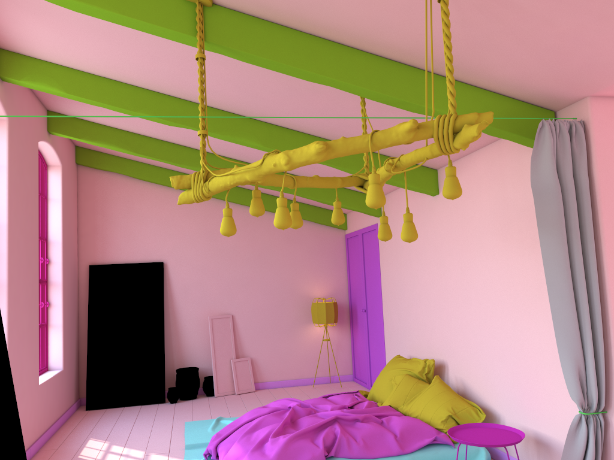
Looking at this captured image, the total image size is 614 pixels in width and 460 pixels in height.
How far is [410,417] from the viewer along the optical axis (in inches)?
200

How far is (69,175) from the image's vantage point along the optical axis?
26.6ft

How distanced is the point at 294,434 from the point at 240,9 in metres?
3.42

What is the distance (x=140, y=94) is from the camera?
5.35 metres

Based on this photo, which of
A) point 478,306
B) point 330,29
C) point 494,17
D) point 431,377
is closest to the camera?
point 494,17

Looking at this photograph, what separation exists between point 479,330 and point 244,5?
12.0 feet

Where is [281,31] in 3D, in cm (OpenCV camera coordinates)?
(-17, -139, 362)

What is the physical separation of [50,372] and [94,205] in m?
2.80

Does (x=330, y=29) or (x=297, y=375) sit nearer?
(x=330, y=29)

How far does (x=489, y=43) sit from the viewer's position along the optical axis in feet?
10.9

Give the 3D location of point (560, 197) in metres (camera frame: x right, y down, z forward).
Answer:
(1.74, -0.27, 3.65)

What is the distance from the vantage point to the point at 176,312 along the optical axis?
28.8 ft

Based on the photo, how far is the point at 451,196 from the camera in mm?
2768

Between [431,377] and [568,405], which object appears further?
[431,377]

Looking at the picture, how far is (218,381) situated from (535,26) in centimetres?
709

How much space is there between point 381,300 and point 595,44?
517 cm

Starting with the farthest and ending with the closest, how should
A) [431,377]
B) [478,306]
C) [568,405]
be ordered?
[431,377], [478,306], [568,405]

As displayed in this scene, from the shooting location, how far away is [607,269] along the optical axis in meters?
3.60

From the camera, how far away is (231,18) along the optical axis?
3548 mm

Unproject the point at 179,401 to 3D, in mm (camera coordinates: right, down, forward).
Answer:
(-1992, 2581, 8314)

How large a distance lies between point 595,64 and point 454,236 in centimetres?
256

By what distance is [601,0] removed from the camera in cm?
274

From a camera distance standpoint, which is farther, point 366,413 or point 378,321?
point 378,321
